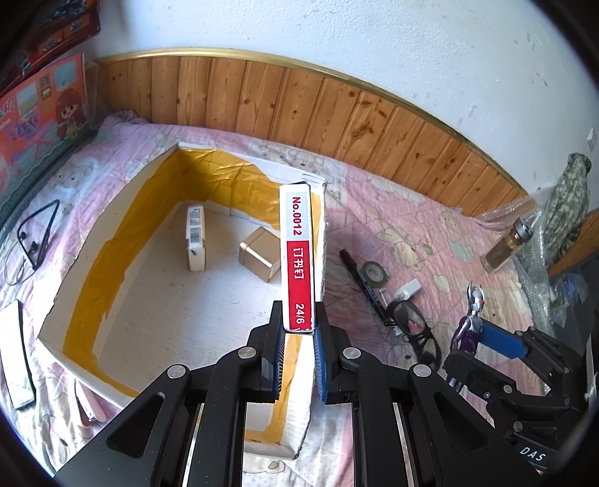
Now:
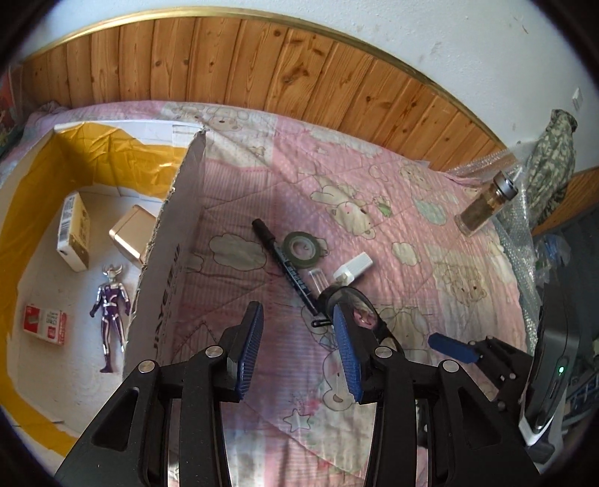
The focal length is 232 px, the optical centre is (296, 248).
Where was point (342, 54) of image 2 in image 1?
[400, 117]
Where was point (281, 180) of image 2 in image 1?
[356, 221]
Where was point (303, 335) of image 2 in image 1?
[375, 333]
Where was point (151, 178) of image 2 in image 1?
[268, 207]
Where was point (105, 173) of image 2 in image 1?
[223, 195]
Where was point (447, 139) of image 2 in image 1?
[477, 189]
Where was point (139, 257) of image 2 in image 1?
[270, 269]
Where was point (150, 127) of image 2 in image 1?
[281, 170]
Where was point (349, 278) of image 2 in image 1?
[406, 296]
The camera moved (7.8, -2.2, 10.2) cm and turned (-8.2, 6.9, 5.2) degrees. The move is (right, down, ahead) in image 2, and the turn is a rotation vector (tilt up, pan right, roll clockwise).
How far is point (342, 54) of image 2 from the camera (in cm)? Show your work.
Same point in image 1: (400, 117)
Lens distortion: too large to triangulate
Estimated depth ≈ 33.4 cm
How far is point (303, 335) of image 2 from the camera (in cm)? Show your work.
Same point in image 1: (375, 333)
Lens distortion: too large to triangulate
Estimated depth ≈ 23.0 cm
